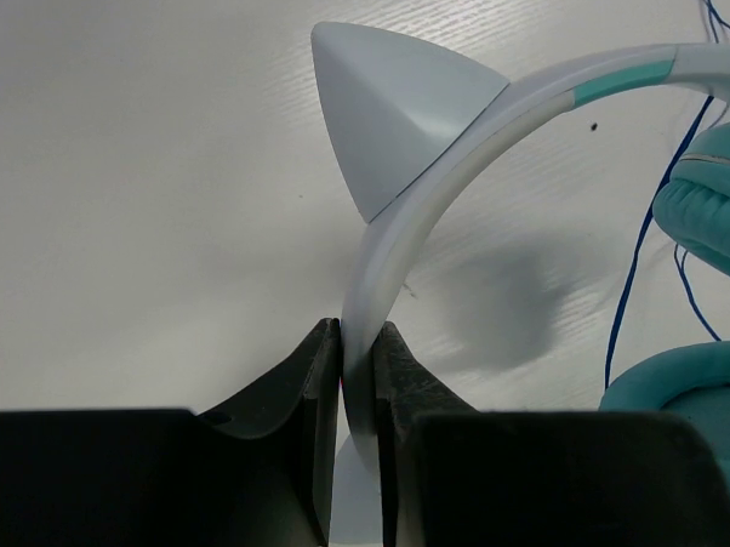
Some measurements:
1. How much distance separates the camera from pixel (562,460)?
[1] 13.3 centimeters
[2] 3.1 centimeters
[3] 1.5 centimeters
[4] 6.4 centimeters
2
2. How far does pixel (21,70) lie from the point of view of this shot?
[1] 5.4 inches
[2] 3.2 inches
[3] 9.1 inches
3
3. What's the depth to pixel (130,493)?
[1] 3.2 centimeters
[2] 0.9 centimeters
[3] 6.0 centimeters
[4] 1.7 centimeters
1
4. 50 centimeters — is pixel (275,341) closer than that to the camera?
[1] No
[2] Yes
2
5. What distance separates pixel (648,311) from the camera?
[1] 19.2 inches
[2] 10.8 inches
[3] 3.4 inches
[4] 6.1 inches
2
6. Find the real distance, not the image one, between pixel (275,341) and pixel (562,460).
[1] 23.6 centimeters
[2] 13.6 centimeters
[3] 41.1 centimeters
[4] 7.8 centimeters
1
